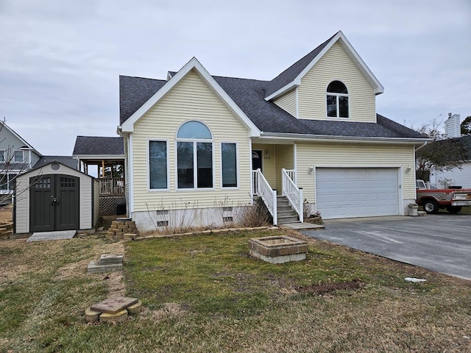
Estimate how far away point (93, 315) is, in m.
3.467
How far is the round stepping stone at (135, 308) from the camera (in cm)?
367.0
